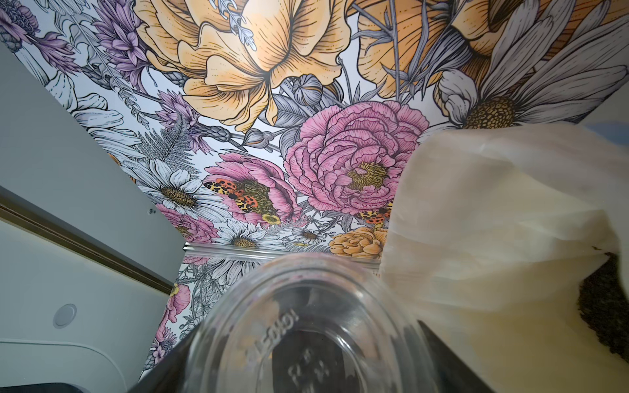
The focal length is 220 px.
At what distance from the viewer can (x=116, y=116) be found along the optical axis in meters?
0.446

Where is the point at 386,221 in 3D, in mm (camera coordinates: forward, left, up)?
(656, -230, -47)

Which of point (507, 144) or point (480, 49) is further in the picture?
point (480, 49)

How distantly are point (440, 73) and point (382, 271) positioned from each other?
0.937 feet

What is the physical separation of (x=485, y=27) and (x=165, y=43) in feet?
1.441

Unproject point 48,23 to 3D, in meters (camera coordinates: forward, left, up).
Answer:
(0.323, 0.380, 0.249)

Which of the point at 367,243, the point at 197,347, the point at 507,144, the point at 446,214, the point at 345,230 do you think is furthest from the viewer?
the point at 367,243

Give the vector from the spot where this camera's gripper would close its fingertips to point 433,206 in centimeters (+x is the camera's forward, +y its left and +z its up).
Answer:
(17.3, -15.2, 5.0)

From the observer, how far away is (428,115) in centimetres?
37.7

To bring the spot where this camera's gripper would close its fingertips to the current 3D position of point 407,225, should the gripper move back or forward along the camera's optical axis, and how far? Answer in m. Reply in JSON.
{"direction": "forward", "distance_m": 0.197}

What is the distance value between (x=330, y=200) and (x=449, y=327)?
1.226ft

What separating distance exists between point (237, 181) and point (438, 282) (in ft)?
1.578

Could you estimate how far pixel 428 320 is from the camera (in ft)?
0.954

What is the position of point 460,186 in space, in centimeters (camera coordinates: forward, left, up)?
(24.9, -17.2, 2.0)

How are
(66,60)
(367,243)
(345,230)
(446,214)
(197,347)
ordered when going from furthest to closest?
(367,243) > (345,230) > (66,60) > (446,214) > (197,347)

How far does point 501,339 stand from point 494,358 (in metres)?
0.029

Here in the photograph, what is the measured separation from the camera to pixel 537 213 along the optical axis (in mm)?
248

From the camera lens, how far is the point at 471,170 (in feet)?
0.771

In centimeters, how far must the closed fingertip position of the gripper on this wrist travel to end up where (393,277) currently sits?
25.9

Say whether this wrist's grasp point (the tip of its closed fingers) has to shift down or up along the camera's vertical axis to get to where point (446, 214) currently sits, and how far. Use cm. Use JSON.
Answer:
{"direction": "up", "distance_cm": 4.1}

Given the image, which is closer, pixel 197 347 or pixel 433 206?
pixel 197 347

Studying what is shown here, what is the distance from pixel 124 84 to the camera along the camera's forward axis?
0.388m

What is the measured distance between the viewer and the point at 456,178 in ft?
0.806

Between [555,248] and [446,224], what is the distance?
0.135 m

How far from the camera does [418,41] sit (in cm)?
29.5

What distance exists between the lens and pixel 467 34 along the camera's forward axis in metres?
0.284
